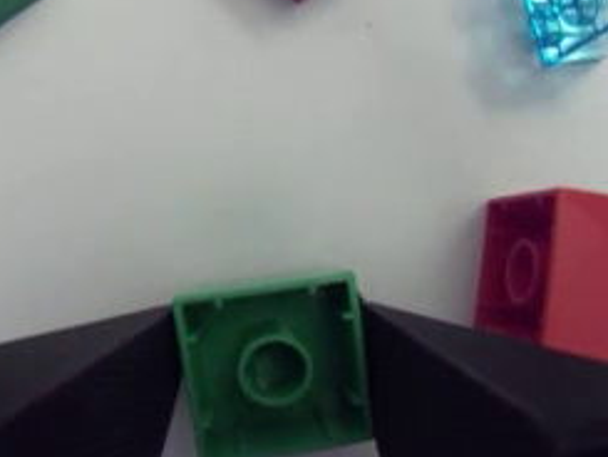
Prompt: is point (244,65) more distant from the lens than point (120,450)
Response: yes

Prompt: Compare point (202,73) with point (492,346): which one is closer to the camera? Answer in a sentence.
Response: In the depth comparison of point (202,73) and point (492,346), the closer one is point (492,346).

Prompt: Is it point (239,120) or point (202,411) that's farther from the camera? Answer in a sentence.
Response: In this photo, of point (239,120) and point (202,411), the more distant one is point (239,120).

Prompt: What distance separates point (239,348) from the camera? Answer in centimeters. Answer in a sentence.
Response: Point (239,348) lies at roughly 9.9 centimeters from the camera.

